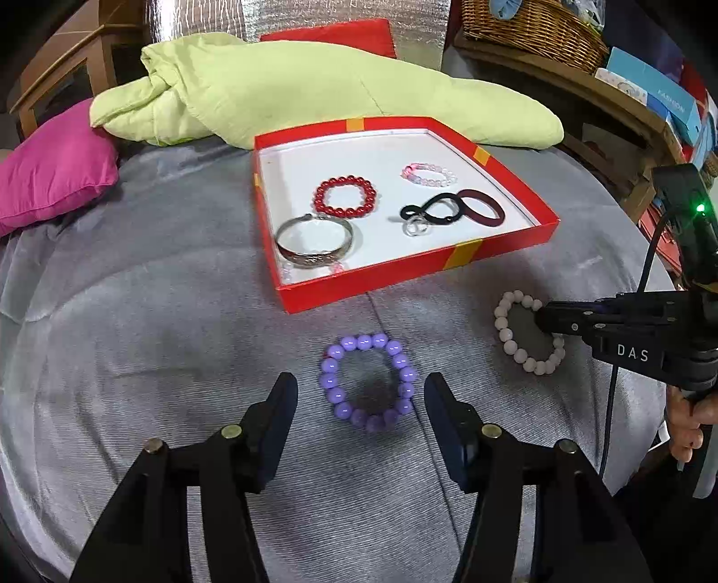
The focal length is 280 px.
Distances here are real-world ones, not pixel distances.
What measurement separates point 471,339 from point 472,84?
49.3 centimetres

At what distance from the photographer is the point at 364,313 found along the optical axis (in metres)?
0.18

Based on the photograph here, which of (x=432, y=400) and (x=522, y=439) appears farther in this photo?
(x=522, y=439)

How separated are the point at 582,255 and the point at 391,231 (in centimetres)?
22.4

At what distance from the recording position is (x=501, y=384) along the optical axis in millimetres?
153

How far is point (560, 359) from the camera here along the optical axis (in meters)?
0.16

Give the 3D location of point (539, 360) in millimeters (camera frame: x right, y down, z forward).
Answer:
(127, 37, 160)

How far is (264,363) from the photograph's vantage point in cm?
15.8

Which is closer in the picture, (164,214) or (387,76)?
(164,214)

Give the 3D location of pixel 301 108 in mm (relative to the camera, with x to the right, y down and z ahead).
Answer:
(-78, -274, 301)

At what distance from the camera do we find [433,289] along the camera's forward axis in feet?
0.63

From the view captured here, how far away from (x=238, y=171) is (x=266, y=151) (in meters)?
0.05

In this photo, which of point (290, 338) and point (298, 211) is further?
point (298, 211)

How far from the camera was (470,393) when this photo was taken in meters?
0.15

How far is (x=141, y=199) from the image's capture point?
11.21 inches

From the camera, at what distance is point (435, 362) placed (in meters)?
0.16

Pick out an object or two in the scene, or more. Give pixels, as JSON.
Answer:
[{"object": "purple bracelet", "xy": [365, 380]}]

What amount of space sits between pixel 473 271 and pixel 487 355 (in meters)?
0.07
